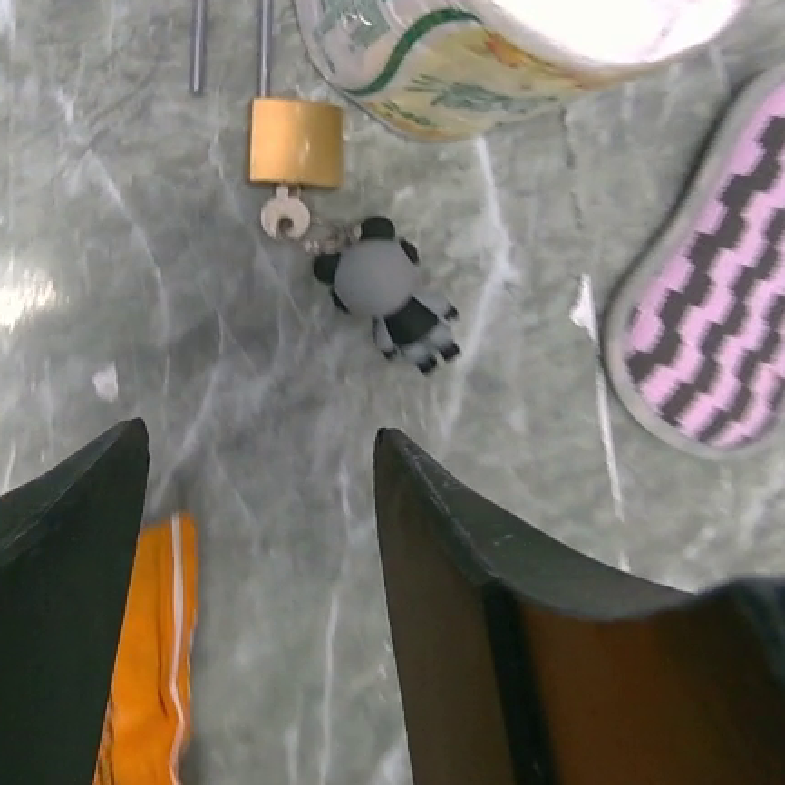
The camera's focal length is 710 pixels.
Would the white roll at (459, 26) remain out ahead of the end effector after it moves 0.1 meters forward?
no

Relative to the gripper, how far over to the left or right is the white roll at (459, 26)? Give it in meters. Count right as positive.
0.043

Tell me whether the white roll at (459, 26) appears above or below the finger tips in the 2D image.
above

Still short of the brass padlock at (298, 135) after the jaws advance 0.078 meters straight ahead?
yes

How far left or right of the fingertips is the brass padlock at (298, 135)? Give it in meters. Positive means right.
0.007

